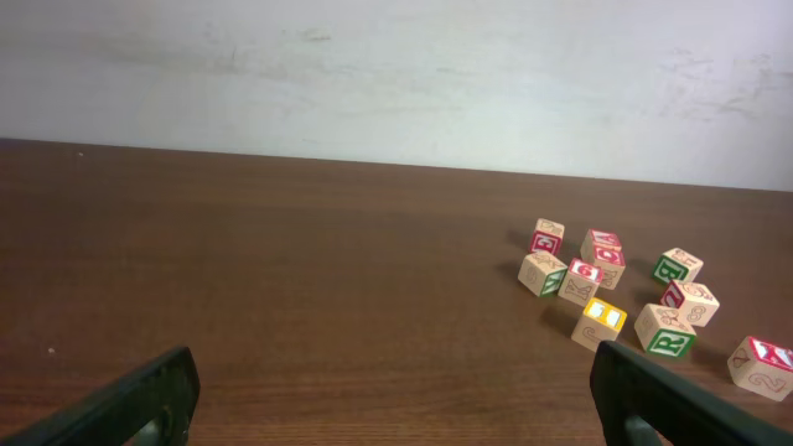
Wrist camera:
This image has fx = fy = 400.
Input: Which way, left or right, should the robot turn its wrist to bring the red-topped block near [762, 364] to the middle of the picture?
Output: right
Input: If the arm was aimed at the yellow cube near [601, 320] but stopped at the red-topped block near [762, 364], on which side of its target did it miss, right or left?
Output: right
